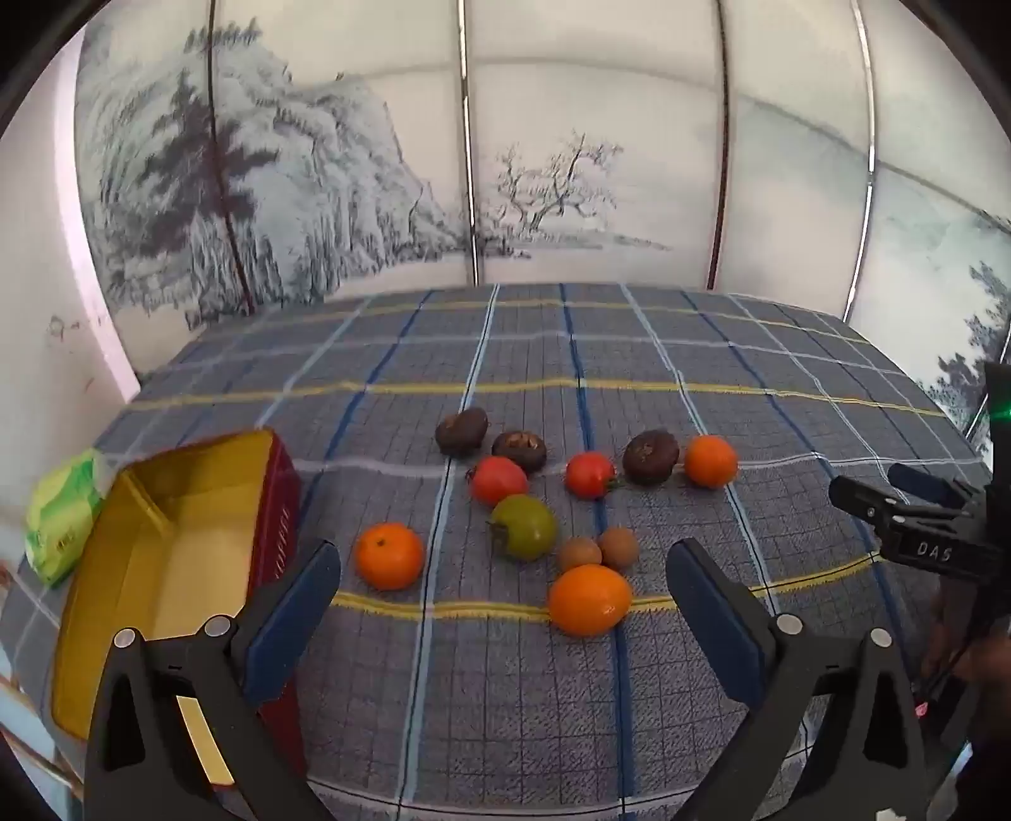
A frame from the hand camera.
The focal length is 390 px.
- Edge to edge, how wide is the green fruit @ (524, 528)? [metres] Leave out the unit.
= 0.040
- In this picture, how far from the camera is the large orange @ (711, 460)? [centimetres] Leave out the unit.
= 23.6
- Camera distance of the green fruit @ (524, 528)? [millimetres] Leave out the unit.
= 213
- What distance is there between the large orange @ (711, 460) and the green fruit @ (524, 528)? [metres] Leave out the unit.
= 0.135
